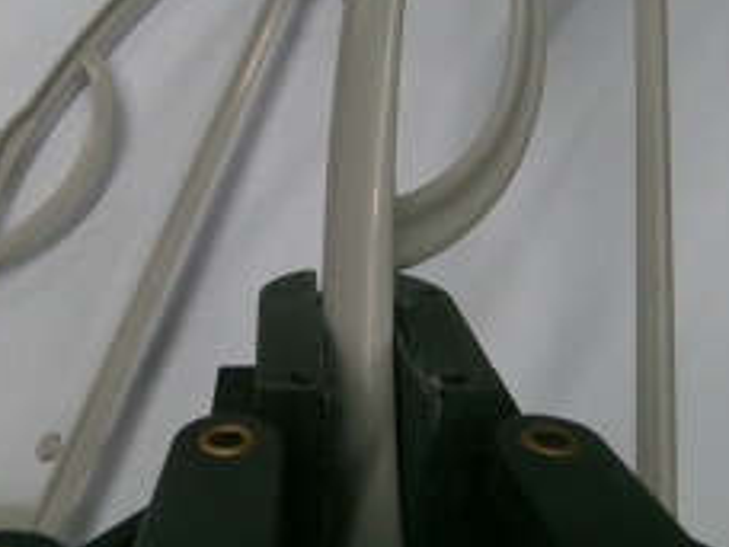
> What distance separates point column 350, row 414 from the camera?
89 millimeters.
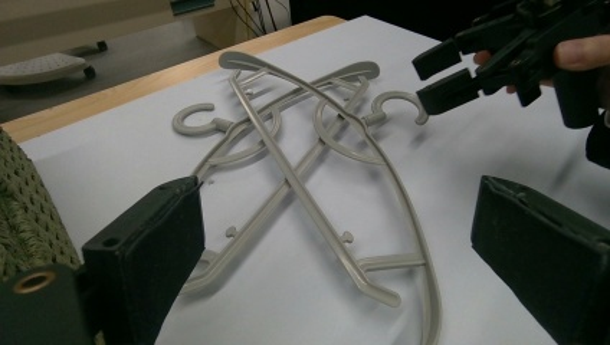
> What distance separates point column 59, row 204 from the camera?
282 millimeters.
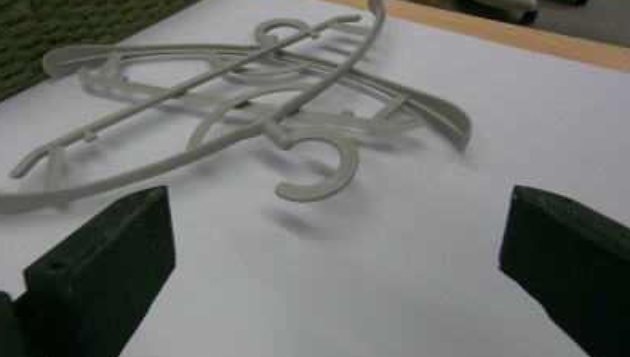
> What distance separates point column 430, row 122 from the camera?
287 millimeters.
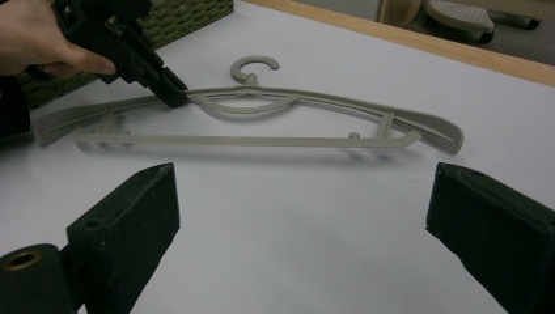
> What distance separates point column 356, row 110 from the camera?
313 millimeters.
